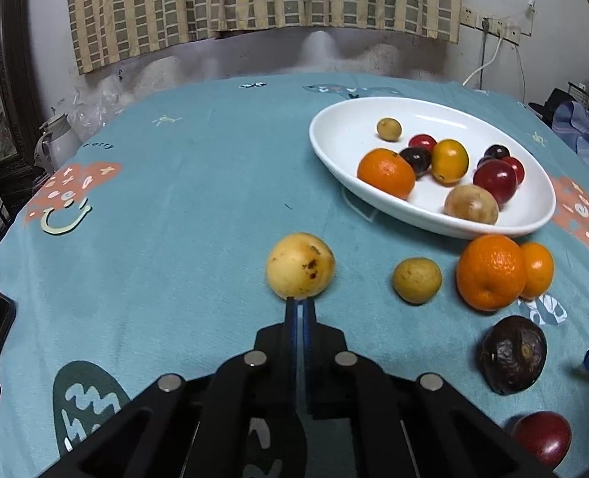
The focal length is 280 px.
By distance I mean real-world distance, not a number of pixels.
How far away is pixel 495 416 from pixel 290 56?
1.069 meters

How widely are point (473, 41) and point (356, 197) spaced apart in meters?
1.106

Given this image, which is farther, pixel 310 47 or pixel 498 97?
pixel 310 47

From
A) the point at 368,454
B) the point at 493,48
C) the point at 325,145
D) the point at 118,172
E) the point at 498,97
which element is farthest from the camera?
the point at 493,48

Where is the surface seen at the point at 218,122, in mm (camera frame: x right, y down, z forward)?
(-100, -153, 332)

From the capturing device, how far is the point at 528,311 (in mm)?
131

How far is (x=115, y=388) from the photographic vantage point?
111mm

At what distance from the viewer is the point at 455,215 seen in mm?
167

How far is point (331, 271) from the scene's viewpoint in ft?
0.484

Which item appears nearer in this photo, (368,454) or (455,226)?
(368,454)

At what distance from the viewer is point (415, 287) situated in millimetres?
138

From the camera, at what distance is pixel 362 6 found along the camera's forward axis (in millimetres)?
624

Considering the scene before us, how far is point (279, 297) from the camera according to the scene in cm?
15.6

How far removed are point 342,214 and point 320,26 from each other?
0.902m

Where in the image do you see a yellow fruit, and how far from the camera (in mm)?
(301, 271), 137 mm

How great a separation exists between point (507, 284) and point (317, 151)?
0.162 meters

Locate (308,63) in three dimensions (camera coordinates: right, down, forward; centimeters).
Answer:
(5.1, -64.2, 86.0)

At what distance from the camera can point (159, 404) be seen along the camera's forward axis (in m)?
0.056
